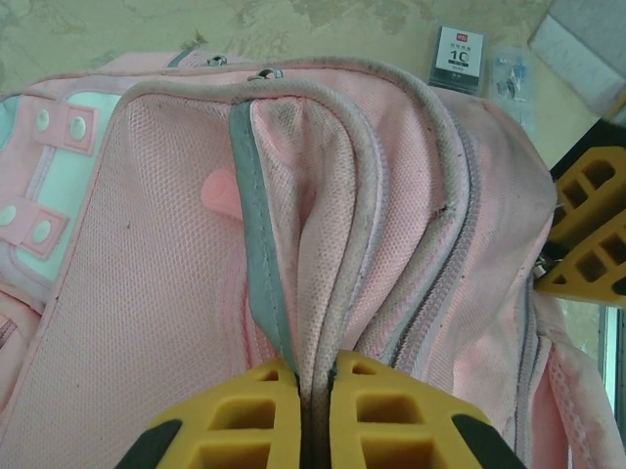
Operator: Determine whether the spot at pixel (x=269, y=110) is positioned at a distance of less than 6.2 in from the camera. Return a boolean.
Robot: true
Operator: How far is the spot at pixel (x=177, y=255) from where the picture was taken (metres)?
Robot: about 0.130 m
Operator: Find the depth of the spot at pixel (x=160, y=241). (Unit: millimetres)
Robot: about 131 mm
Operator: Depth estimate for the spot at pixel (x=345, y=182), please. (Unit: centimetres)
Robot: about 8.3 cm
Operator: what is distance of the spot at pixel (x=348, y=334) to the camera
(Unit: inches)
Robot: about 3.4 in
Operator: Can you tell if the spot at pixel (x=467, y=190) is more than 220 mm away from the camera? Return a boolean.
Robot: false
